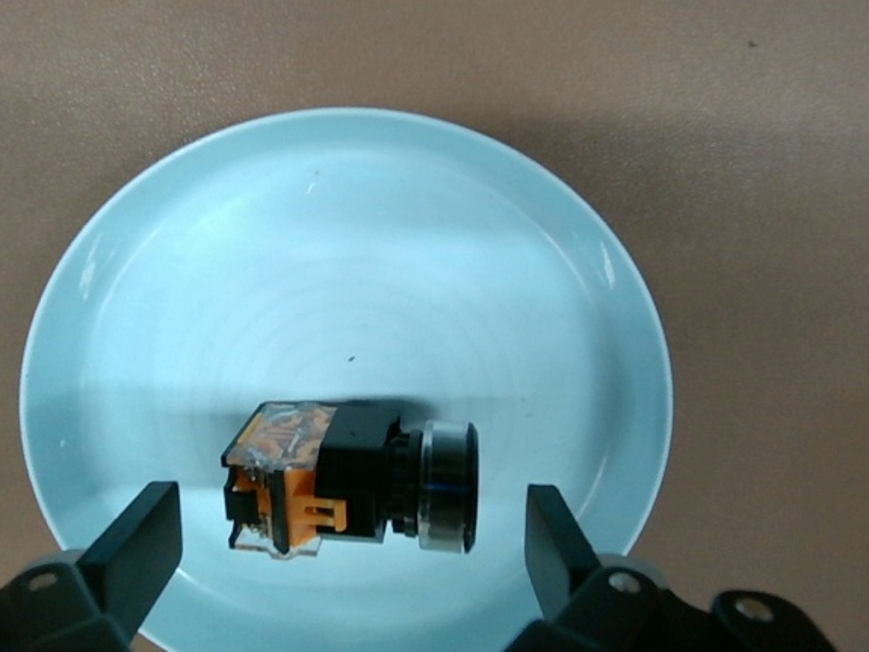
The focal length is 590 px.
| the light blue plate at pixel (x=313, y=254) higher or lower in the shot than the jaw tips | higher |
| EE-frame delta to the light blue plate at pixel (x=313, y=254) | left: 1.2 centimeters, up: 7.3 centimeters, forward: 1.3 centimeters |
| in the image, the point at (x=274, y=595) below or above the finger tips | below |
